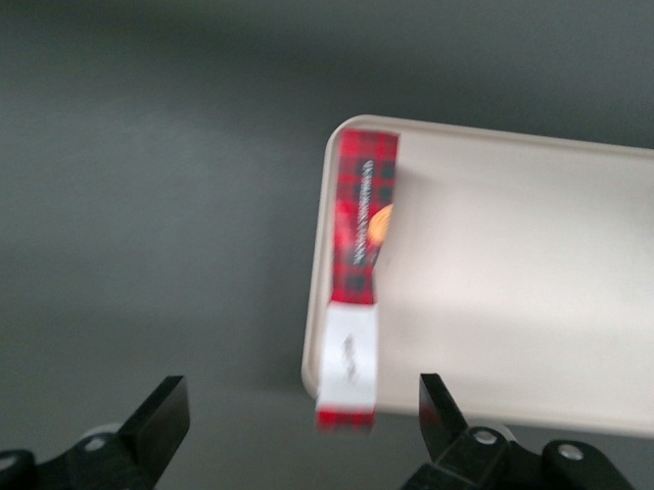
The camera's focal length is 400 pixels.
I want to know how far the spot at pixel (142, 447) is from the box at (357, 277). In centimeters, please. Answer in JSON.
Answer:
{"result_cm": 18}
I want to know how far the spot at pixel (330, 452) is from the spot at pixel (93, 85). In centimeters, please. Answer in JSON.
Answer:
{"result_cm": 41}
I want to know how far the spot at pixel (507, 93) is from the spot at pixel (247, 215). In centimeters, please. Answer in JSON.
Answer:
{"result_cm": 27}
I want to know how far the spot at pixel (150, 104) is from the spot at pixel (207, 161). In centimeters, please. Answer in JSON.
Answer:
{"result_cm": 7}
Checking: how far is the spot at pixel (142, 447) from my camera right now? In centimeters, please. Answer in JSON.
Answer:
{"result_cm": 11}
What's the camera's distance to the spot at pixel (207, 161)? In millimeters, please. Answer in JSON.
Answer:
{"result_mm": 364}
